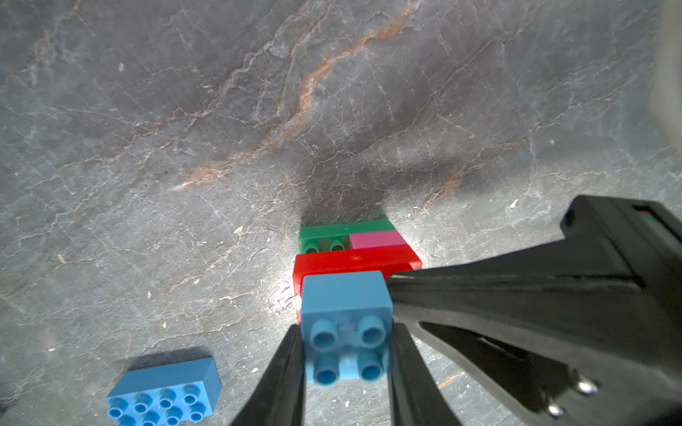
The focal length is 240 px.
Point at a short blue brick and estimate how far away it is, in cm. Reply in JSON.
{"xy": [171, 394], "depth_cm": 16.6}
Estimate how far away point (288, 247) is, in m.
0.168
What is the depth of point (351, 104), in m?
0.148
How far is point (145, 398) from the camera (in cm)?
16.4
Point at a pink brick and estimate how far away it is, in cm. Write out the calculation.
Location: (384, 238)
Edges: (350, 242), (402, 237)
Span in the image = √((402 - 350)² + (242 - 237)²) = 52 px
True span ≈ 3.1 cm
Distance from the camera = focal length · true span / span in the image = 240 · 3.1 / 52 = 14.3 cm
